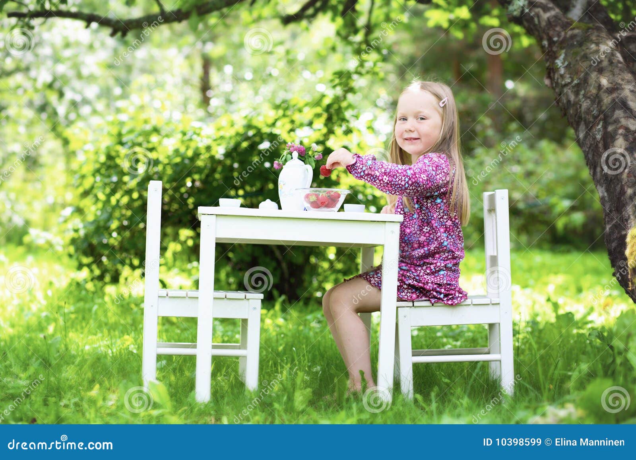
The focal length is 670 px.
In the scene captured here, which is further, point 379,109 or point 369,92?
point 369,92

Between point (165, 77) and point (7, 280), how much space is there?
7090 mm

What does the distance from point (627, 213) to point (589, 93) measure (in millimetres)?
609

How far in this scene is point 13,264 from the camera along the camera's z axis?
7516 mm

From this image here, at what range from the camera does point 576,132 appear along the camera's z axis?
305 centimetres

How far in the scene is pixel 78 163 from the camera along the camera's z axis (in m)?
5.06

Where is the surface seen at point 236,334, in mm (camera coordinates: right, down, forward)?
(-502, 640, 4098)

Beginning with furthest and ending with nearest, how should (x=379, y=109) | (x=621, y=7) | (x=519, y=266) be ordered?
(x=519, y=266) → (x=379, y=109) → (x=621, y=7)

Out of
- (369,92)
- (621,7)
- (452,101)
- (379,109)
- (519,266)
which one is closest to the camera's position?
(452,101)

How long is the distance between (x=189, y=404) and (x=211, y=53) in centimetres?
1033

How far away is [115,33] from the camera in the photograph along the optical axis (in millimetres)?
3949

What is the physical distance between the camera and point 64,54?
1127cm

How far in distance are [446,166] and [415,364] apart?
102 cm

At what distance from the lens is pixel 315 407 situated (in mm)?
2600

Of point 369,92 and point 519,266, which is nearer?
point 519,266

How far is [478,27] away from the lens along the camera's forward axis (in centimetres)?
1230

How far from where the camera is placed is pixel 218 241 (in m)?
2.63

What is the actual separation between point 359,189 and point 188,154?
1211 mm

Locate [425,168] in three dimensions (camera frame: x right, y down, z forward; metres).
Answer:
(0.43, -0.24, 2.65)

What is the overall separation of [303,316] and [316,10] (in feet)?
6.91

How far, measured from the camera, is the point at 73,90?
11.5 m

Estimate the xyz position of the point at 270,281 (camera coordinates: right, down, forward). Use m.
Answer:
(-0.34, 0.37, 4.86)

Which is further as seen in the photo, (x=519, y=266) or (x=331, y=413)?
(x=519, y=266)
